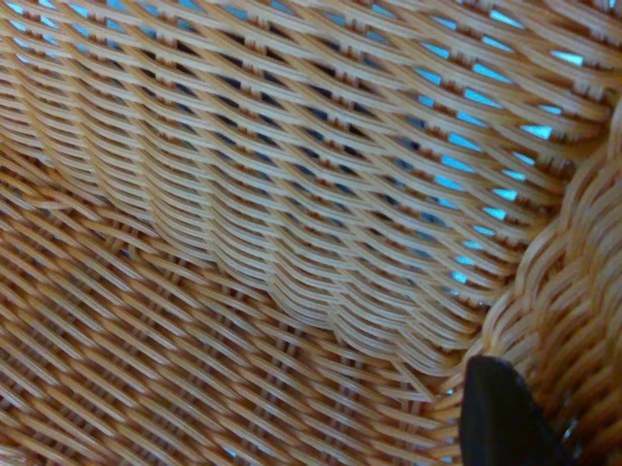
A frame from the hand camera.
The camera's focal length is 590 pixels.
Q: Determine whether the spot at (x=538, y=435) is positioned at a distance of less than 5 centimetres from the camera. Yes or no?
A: No
